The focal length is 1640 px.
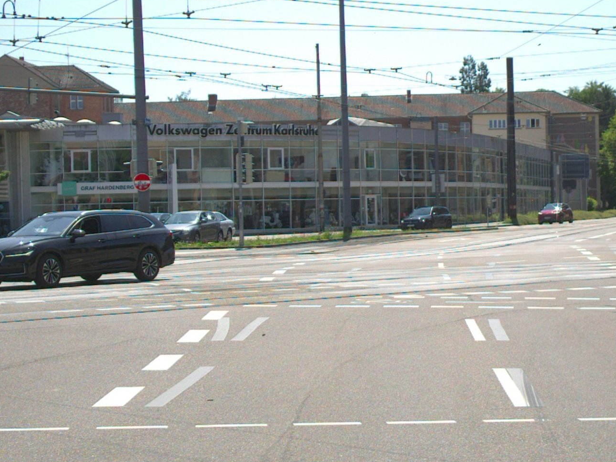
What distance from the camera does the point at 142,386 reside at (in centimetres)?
1464

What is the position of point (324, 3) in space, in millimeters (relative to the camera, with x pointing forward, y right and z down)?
(32229, 318, -4437)

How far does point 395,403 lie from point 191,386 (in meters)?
2.10

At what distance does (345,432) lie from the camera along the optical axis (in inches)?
454

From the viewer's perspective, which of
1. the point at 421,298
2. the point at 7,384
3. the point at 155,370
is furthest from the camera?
the point at 421,298

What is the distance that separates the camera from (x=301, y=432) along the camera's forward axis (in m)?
11.5

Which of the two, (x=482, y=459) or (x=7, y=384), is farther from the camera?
(x=7, y=384)

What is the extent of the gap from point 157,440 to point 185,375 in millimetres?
4296

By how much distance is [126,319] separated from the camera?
21.9 metres

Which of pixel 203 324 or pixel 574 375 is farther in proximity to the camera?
pixel 203 324

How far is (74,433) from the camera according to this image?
11.6 m

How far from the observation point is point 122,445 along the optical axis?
10998mm

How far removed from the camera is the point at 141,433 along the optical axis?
11.6 metres

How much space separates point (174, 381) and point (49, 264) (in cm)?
1715

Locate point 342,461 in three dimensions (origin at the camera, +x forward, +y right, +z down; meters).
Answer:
(10.26, 0.22, 1.43)

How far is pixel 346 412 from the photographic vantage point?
12.7 meters

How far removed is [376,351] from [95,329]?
14.1 ft

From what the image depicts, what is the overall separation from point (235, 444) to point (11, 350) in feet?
24.9

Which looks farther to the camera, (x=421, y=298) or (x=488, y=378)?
(x=421, y=298)

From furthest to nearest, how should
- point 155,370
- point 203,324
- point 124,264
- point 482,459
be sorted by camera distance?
point 124,264
point 203,324
point 155,370
point 482,459

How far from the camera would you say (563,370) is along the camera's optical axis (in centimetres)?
1588

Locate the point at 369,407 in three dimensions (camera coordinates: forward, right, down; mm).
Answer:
(12931, 482, 1385)

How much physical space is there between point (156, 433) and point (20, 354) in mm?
6338
